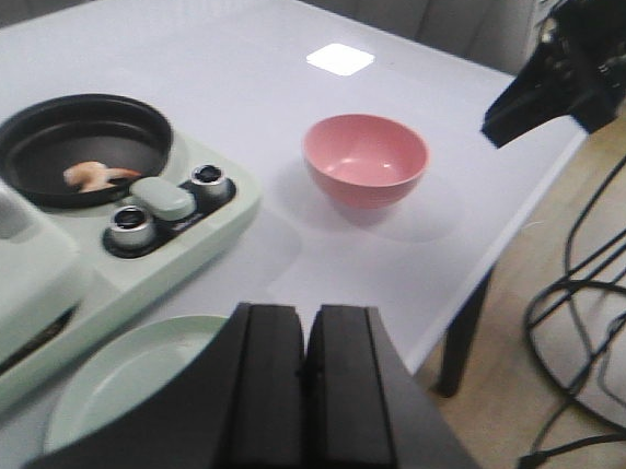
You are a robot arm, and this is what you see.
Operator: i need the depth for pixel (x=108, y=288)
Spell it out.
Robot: forty-one centimetres
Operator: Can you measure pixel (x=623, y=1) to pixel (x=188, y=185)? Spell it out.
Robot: thirty-five centimetres
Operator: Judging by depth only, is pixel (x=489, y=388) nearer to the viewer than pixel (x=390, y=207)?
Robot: no
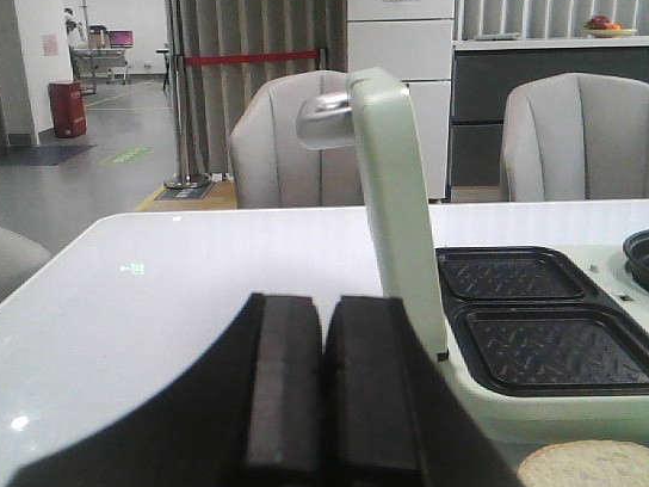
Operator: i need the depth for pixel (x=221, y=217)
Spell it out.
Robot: ninety-one centimetres
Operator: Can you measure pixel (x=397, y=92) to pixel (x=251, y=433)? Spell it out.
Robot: twenty-seven centimetres
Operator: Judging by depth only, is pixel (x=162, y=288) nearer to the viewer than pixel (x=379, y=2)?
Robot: yes
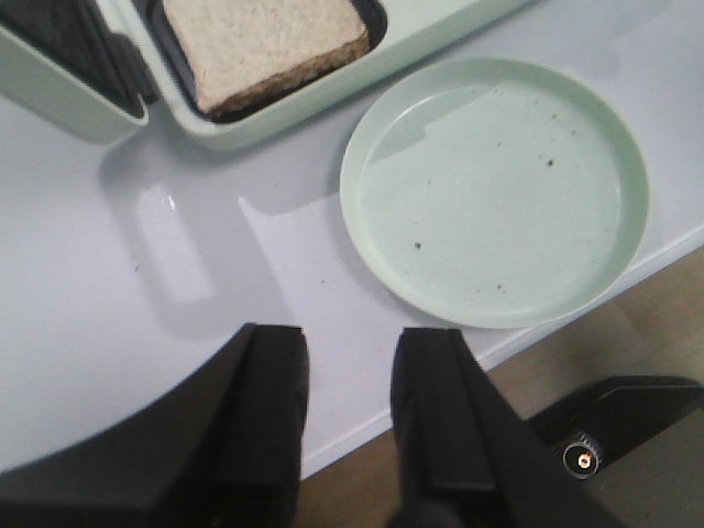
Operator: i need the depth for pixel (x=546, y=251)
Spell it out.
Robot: thirty-three centimetres
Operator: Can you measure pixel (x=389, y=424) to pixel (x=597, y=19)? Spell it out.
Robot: thirty-one centimetres
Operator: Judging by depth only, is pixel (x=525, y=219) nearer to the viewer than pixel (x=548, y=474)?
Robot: no
